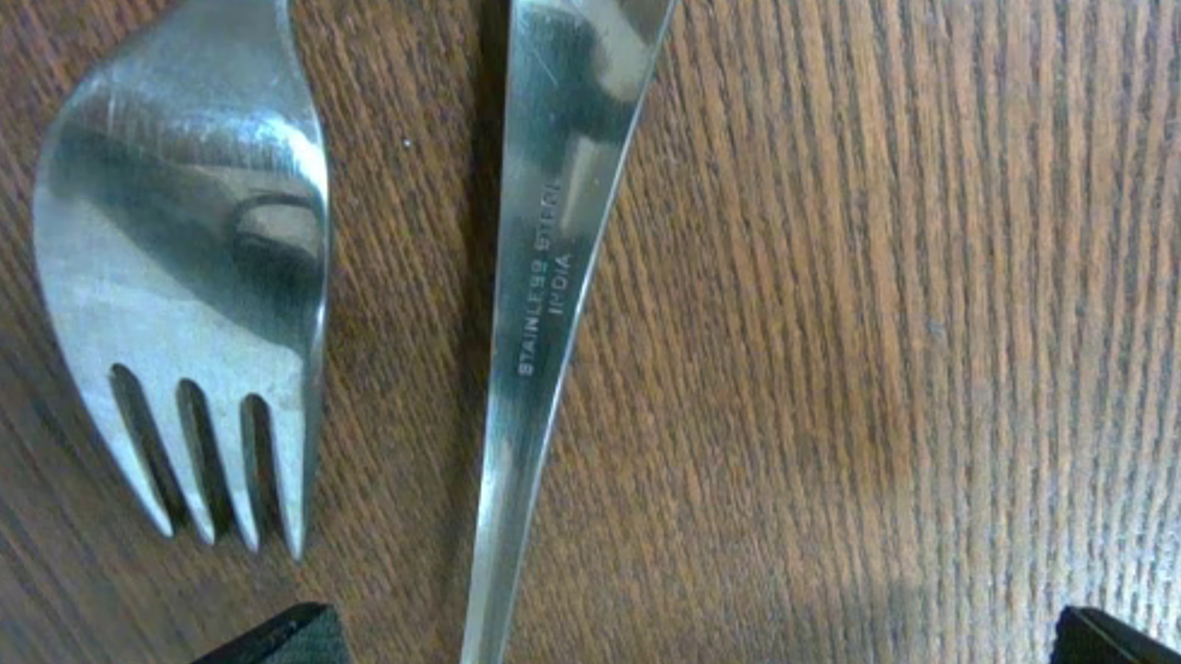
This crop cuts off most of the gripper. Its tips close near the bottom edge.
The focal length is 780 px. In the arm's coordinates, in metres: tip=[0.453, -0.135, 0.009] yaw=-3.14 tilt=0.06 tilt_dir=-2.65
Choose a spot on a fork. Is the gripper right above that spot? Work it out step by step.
Fork: at (179, 191)
Going straight down, the gripper lands at: (681, 559)
Error right in the picture ~ -0.047 m
Error up in the picture ~ 0.055 m
Picture right, in the arm's axes = (cos(yaw), sin(yaw)) = (cos(-3.14), sin(-3.14)) = (-1.000, -0.002)
Picture up, in the arm's axes = (-sin(yaw), cos(yaw)) = (0.002, -1.000)
Move = error right * picture right + error up * picture up = -0.047 * (-1.000, -0.002) + 0.055 * (0.002, -1.000) = (0.047, -0.055) m
Goal = tip + move = (0.453, -0.135) + (0.047, -0.055) = (0.500, -0.190) m
Distance to move = sqrt(0.047**2 + (-0.055)**2) = 0.072 m
Lined up (within 0.02 m)? 0.072 >= 0.02, so no
